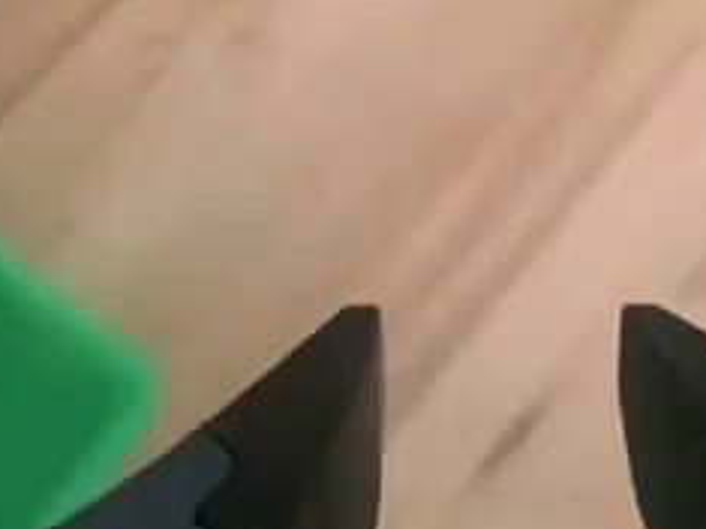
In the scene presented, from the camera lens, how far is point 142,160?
0.739 feet

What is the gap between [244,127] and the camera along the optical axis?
22.7 cm

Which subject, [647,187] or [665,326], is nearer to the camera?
[665,326]

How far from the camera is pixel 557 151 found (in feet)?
0.757

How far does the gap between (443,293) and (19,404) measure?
95 millimetres

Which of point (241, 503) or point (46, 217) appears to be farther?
point (46, 217)

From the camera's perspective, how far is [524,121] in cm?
23.1

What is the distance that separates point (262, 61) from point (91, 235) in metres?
0.056

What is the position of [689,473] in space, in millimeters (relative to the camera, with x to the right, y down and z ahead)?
(29, 18, 83)

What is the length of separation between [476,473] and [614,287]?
5.4 centimetres

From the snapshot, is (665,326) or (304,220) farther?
(304,220)

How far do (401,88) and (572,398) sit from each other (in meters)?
0.083

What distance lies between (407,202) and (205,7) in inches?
2.62

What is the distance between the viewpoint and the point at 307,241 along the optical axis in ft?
0.740

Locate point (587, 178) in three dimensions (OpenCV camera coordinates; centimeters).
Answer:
(5.7, -2.1, 23.0)

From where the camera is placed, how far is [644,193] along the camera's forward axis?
23.1 cm

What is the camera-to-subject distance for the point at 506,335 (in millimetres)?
226

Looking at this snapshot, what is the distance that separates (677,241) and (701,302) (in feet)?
0.050

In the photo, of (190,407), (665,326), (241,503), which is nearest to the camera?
(241,503)

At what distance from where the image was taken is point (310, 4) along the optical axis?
0.758 ft

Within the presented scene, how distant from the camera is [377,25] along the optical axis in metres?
0.231

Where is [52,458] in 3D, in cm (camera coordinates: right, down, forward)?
(-6.3, 4.1, 21.5)

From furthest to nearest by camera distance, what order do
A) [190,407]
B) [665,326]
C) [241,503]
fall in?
[190,407]
[665,326]
[241,503]
